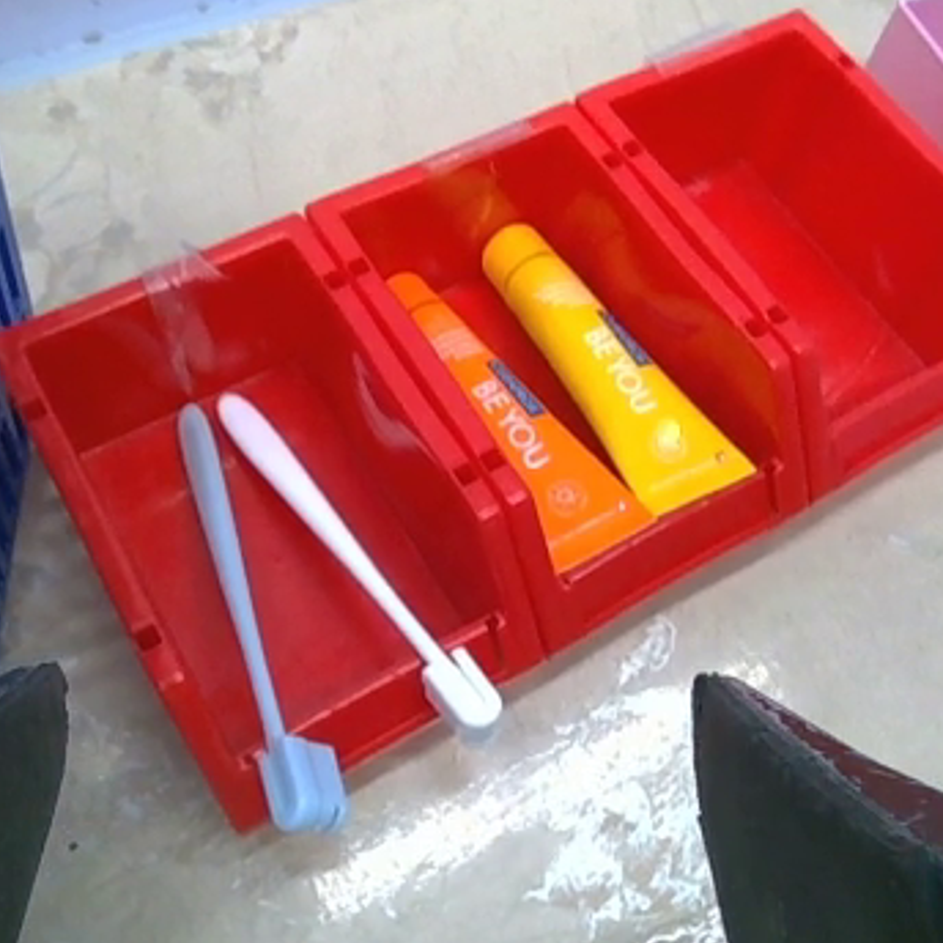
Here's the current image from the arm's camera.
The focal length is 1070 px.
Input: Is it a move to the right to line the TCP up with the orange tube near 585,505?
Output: Yes
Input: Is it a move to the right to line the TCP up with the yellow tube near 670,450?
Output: Yes
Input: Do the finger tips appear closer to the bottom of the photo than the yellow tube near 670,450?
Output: Yes.
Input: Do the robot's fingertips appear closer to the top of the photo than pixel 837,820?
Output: Yes.
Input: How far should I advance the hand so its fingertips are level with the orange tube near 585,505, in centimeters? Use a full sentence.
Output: Depth-wise, along the approach, the orange tube near 585,505 lies in front of the fingers by 17.7 centimeters.
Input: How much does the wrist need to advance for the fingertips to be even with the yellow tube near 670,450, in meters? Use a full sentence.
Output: Counting only the direction the gripper points, the yellow tube near 670,450 is ahead of the jaw tips by 0.200 meters.
